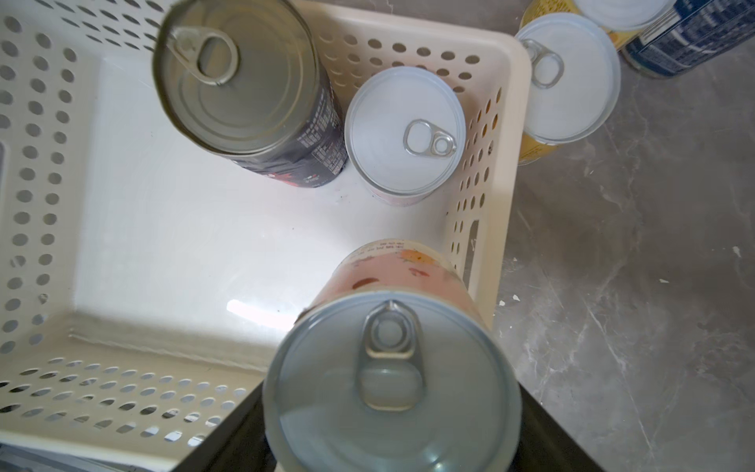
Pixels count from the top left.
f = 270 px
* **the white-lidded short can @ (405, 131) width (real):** 75 mm
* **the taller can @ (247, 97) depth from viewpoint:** 121 mm
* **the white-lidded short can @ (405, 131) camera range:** 167 mm
